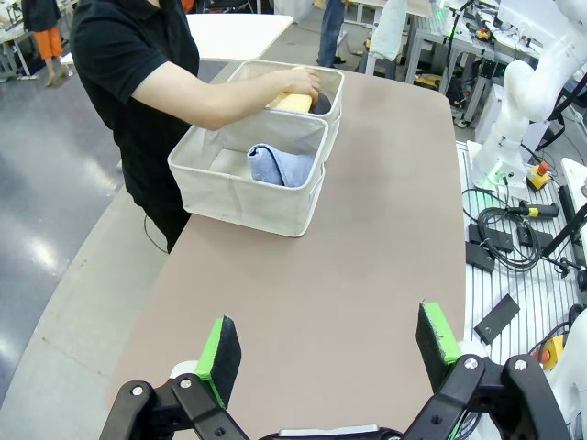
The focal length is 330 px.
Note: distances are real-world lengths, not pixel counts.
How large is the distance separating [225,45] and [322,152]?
0.945 meters

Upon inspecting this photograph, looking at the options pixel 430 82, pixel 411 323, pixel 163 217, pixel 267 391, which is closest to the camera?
pixel 267 391

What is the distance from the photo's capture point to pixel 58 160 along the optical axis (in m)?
2.070

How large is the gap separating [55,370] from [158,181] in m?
1.236

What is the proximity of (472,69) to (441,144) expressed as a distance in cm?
184.9

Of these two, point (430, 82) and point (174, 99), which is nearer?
point (174, 99)

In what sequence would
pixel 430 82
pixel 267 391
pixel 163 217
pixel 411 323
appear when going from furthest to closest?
pixel 430 82 → pixel 163 217 → pixel 411 323 → pixel 267 391

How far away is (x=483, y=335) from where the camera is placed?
0.672m

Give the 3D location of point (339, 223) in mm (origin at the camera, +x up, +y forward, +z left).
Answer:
(1, 695, -101)

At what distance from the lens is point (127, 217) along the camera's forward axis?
5.802ft

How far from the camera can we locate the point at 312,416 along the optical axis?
0.470 m

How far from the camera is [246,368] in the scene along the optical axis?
51.6 cm

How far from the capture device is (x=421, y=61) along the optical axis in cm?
237.2

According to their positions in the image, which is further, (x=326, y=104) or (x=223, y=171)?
(x=326, y=104)

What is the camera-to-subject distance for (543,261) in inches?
31.97

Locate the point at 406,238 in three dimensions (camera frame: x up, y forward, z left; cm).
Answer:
(-3.2, 67.4, -24.3)

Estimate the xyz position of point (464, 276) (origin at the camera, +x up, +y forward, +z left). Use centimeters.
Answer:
(-10.9, 62.2, -35.8)

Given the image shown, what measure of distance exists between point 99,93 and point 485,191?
1112 mm

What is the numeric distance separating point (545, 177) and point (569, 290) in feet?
1.353

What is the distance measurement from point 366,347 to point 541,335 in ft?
1.853

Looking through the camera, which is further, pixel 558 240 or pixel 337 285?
pixel 558 240

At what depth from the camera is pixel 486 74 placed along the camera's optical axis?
1.876m

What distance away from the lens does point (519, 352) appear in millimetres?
653
